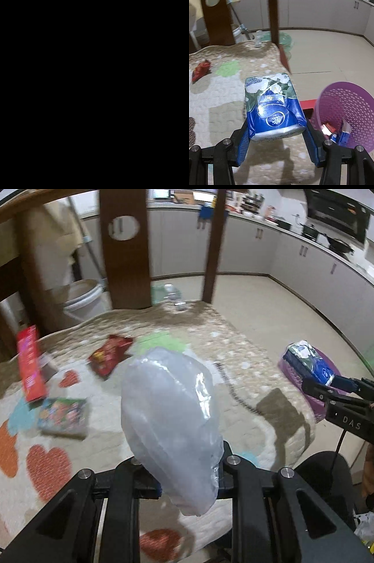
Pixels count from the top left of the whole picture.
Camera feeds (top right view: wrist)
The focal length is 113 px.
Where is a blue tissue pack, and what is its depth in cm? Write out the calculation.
Position in the image: (274, 109)
Edge pixels: (246, 110), (299, 103)
Size in the image = √((299 - 246)² + (110 - 103)²) = 53 px
True size ≈ 5.1 cm
Depth = focal length × true size / size in the image = 113 × 5.1 / 53 = 10.9 cm
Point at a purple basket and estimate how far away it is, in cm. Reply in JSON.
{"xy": [352, 110], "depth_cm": 32.6}
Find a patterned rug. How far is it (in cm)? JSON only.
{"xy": [227, 103], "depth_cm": 23.9}
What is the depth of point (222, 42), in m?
0.34
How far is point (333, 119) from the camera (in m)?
0.41
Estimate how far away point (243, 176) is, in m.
0.15
